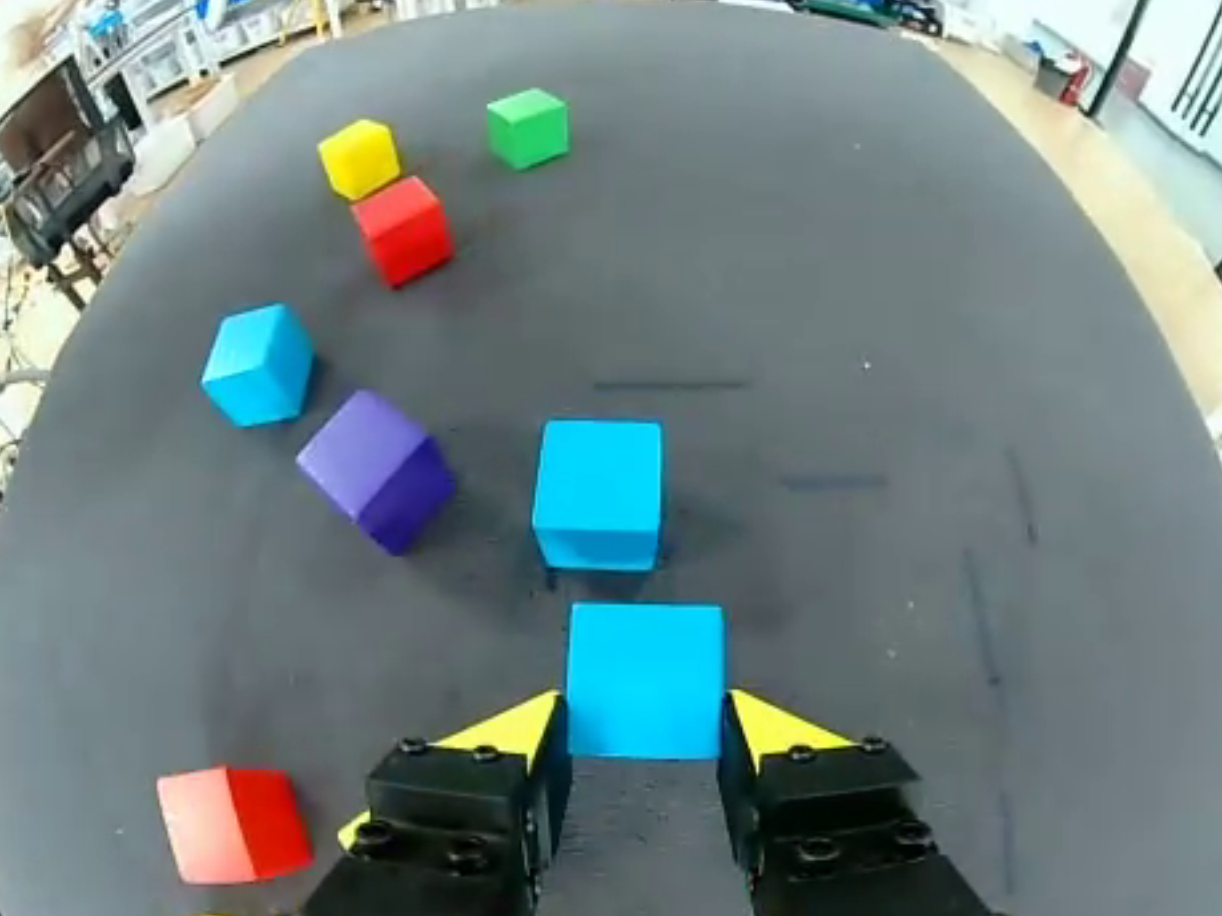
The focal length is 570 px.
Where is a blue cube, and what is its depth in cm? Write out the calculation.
Location: (642, 680)
Endpoints: (568, 683), (725, 683)
Size in the image = 725 - 568 = 157 px
Real size ~ 2.9 cm
Distance from the camera = focal length * real size / size in the image = 570 * 2.9 / 157 = 10.5 cm
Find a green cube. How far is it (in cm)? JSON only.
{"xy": [531, 121], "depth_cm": 21.7}
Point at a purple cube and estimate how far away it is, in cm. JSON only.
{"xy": [371, 459], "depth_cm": 13.3}
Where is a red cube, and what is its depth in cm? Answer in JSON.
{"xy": [400, 219], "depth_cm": 17.7}
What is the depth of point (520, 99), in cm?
22.1
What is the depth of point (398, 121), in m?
0.265
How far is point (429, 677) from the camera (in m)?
0.139
